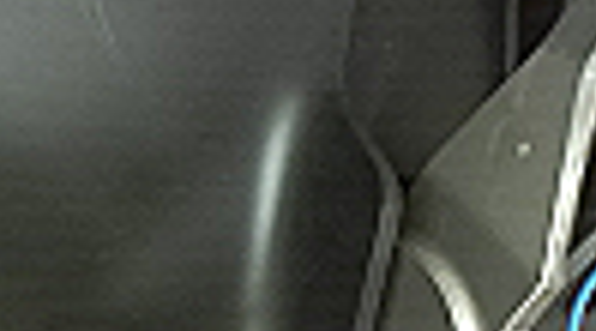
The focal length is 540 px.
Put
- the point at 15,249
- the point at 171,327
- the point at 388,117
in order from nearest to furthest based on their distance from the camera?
the point at 15,249, the point at 171,327, the point at 388,117

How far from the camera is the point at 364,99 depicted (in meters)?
0.311

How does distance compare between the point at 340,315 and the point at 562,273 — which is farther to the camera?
the point at 340,315

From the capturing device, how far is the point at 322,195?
0.755 ft

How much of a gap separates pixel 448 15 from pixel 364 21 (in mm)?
82

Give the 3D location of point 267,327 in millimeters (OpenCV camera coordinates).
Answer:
(-13, 70, 227)

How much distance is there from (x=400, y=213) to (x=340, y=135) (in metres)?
0.043

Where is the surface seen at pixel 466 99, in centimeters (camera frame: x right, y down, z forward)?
(11.7, -4.5, 37.0)

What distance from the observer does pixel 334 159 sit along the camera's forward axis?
0.232 meters

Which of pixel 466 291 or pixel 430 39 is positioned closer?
pixel 466 291

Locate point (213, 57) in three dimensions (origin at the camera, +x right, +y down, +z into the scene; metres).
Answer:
(-0.033, -0.043, 0.225)

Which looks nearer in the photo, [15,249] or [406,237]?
[15,249]

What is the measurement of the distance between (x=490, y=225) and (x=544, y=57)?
73mm

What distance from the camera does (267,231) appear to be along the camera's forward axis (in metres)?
0.231

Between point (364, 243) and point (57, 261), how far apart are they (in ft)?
0.370

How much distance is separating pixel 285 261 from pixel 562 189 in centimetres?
11.4

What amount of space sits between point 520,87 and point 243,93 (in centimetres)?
11.4

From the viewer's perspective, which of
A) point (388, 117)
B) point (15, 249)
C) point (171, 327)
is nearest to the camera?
point (15, 249)

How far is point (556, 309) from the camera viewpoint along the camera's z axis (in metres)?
0.198

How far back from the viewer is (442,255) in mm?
211

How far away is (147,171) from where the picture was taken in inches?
8.15

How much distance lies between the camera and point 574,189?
0.623 ft

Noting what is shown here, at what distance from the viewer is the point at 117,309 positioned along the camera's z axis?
0.199m
